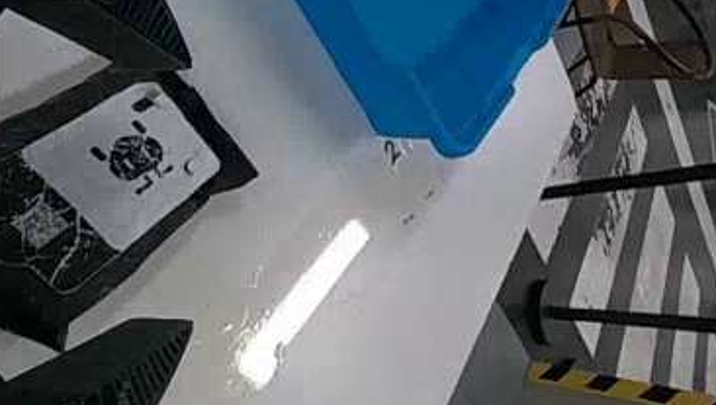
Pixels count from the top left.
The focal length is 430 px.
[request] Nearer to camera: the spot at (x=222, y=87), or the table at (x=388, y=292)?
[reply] the spot at (x=222, y=87)
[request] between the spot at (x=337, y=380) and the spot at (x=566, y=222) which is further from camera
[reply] the spot at (x=566, y=222)
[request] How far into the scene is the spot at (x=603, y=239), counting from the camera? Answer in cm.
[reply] about 270.0 centimetres
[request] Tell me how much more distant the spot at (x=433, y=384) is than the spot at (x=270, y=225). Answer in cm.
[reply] about 10.3 centimetres
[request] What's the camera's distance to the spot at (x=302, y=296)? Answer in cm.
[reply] about 31.4 centimetres
